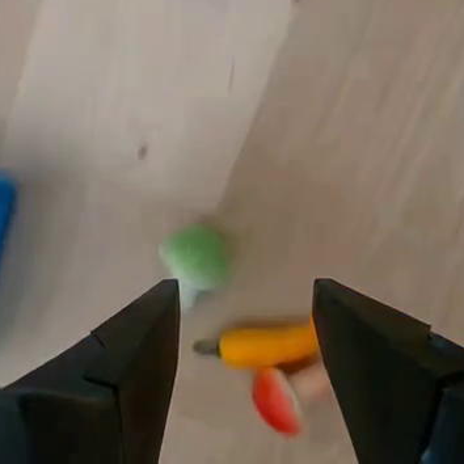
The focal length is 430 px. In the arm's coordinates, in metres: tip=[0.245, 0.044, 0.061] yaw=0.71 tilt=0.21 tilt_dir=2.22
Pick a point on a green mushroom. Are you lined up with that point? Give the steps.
Green mushroom: at (194, 254)
Going straight down, the gripper lands at: (231, 258)
Error right in the picture ~ -0.015 m
Error up in the picture ~ 0.005 m
Picture right, in the arm's axes = (cos(yaw), sin(yaw)) = (cos(0.71), sin(0.71)) = (0.758, 0.652)
Picture up, in the arm's axes = (-sin(yaw), cos(yaw)) = (-0.652, 0.758)
Move = error right * picture right + error up * picture up = -0.015 * (0.758, 0.652) + 0.005 * (-0.652, 0.758) = (-0.015, -0.006) m
Target = tip + move = (0.245, 0.044) + (-0.015, -0.006) = (0.230, 0.038) m
Distance to move = sqrt((-0.015)**2 + (-0.006)**2) = 0.016 m
Lined up (within 0.02 m)? 0.016 < 0.02, so yes
